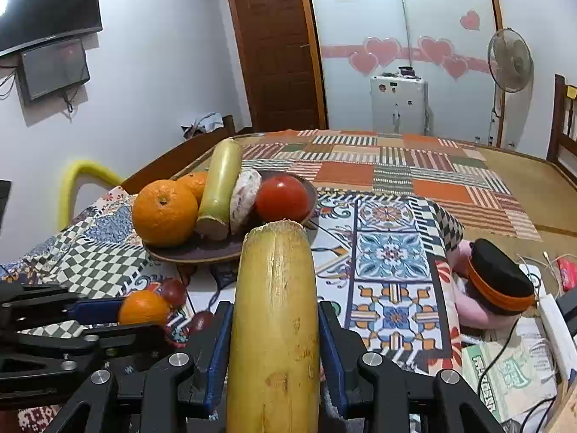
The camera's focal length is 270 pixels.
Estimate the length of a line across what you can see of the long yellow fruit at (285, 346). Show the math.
Physical size: about 3.3 cm
Opposite edges: (230, 345), (318, 347)
Size in pixels = sqrt((318 - 230)^2 + (347 - 345)^2) = 88 px
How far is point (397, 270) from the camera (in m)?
0.203
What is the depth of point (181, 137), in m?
1.906
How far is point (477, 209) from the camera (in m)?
0.559
